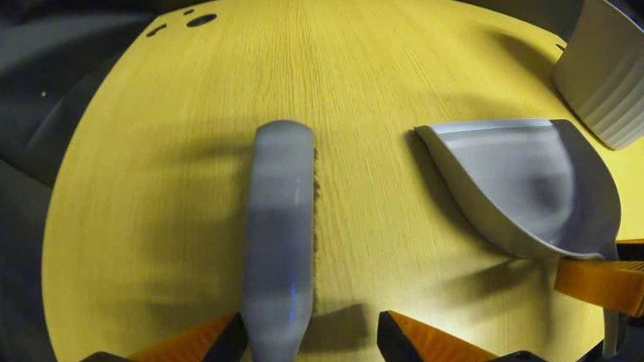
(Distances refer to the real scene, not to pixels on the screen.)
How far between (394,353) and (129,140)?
30.1 centimetres

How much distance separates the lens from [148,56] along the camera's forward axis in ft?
0.981

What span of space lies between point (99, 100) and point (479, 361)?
1.540ft

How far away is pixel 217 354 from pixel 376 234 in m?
0.132

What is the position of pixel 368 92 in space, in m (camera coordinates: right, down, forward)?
(0.046, -0.098, 0.244)

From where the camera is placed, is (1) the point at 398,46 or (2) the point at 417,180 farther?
(1) the point at 398,46

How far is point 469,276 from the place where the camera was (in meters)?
0.159

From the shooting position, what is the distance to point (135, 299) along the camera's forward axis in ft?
0.485

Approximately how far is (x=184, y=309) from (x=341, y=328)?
0.111m

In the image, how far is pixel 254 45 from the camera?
11.43 inches

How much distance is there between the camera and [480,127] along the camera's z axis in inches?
8.21

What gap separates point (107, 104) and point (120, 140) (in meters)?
0.099

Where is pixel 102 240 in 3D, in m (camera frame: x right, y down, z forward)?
(-0.193, 0.054, 0.168)

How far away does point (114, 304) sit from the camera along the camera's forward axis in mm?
143

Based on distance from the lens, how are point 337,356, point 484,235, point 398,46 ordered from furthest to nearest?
point 398,46
point 484,235
point 337,356

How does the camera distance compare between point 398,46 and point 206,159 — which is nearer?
point 206,159

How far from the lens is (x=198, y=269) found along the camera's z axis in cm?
16.4

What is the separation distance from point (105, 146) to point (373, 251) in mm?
293

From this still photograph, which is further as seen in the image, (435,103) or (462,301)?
(435,103)

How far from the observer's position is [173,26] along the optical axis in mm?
348

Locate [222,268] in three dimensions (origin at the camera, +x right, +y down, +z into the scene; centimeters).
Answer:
(-6.9, 6.8, 16.5)

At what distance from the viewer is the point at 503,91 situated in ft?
0.829

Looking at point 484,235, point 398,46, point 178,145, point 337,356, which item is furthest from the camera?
point 398,46
